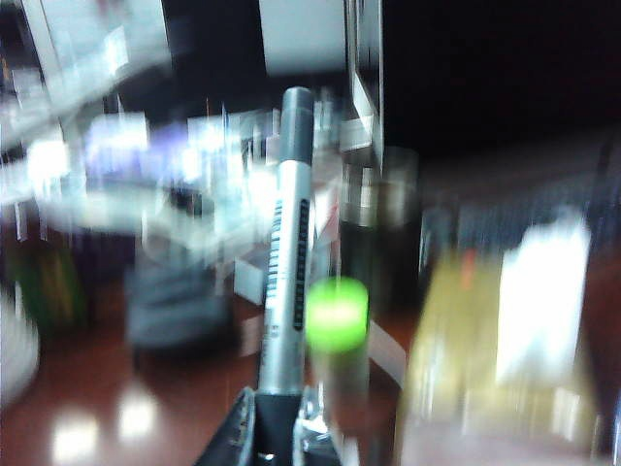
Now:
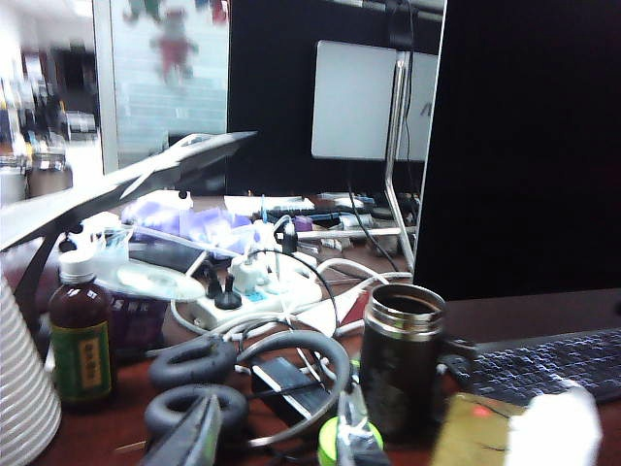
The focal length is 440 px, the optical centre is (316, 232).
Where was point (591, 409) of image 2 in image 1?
[580, 233]
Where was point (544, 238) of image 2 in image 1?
[519, 89]
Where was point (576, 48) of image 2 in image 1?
out of view
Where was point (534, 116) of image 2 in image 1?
out of view
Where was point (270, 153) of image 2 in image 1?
[221, 61]
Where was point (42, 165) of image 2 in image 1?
out of view
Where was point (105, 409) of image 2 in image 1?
[87, 336]
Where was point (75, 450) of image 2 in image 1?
[60, 377]
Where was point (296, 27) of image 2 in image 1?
out of view
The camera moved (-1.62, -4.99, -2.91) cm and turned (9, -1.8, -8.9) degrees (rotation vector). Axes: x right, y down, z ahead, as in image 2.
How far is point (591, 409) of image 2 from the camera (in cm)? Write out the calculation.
Match in image 1: (580, 233)
Lens distortion: small
Without the rotation = (580, 233) rotated by (-9, 1.8, 8.9) degrees = (596, 347)
Shift in y = 347 - 409 = -62 px
Pixels from centre = 347 - 232 = 115 px
Depth = (focal length * move down - pixels from centre * move ahead) / shift = (440 * (-4.99) - 115 * (-2.91)) / (-62) = (-2195.6 - (-334.65)) / (-62) = -1860.95 / (-62) = 30.0 cm
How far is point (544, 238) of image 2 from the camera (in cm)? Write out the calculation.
Match in image 1: (519, 89)
Lens distortion: small
Without the rotation = (519, 89) rotated by (-9, 1.8, 8.9) degrees = (543, 194)
Shift in y = 194 - 238 = -44 px
Pixels from centre = 194 - 232 = -38 px
Depth = (focal length * move down - pixels from centre * move ahead) / shift = (440 * (-4.99) - (-38) * (-2.91)) / (-44) = (-2195.6 - 110.58) / (-44) = -2306.18 / (-44) = 52.4 cm
